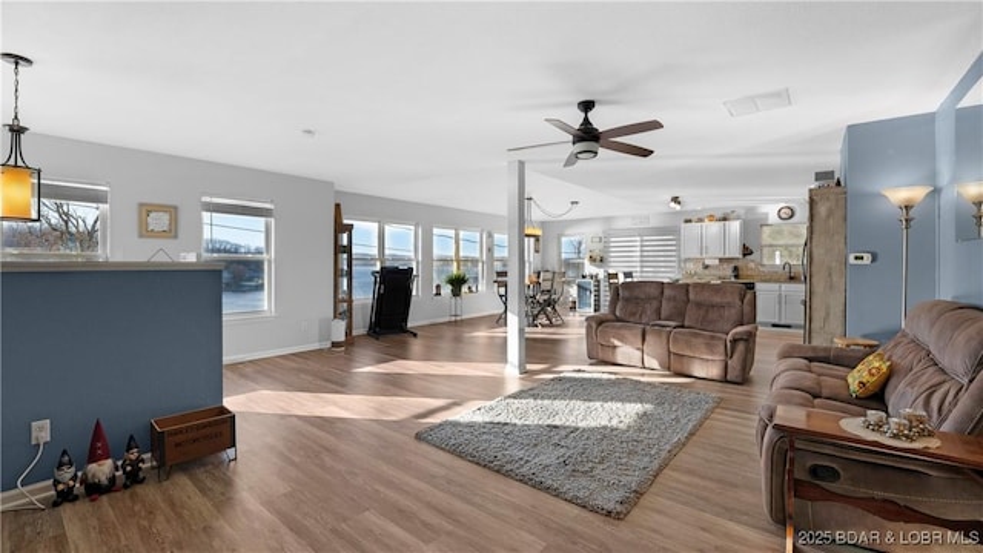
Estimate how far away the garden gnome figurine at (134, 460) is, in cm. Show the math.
Edges: (132, 434), (132, 486)
Actual size ≈ 28.5 cm
Size in pixels = 486 - 434 = 52 px
Focal length ≈ 450 px
Depth = focal length × actual size / size in pixels = 450 × 28.5 / 52 = 246.6 cm
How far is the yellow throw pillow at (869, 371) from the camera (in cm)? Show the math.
Edges: (849, 393), (890, 360)
Actual size ≈ 30.4 cm
Size in pixels = √((890 - 849)² + (393 - 360)²) = 53 px
Depth = focal length × actual size / size in pixels = 450 × 30.4 / 53 = 258.1 cm
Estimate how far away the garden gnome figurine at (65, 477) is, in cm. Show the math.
Edges: (63, 449), (61, 504)
Actual size ≈ 28.3 cm
Size in pixels = √((63 - 61)² + (504 - 449)²) = 55 px
Depth = focal length × actual size / size in pixels = 450 × 28.3 / 55 = 231.5 cm
